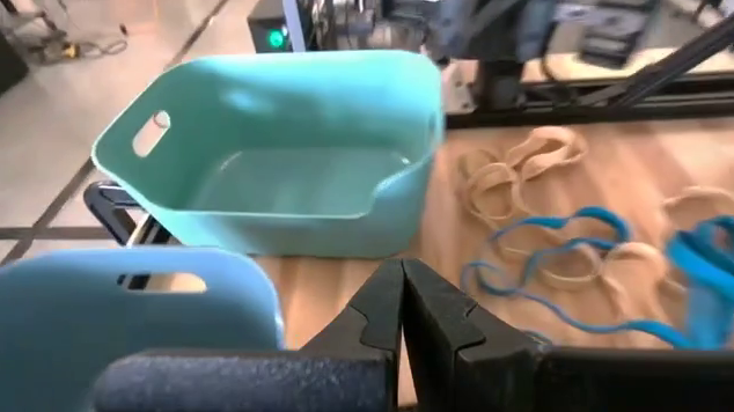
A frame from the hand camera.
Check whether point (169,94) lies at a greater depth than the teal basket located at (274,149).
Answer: No
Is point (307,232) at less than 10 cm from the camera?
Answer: No
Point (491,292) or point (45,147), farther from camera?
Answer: Point (45,147)
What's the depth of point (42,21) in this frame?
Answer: 337.1 cm
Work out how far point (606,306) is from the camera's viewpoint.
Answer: 29.1 cm
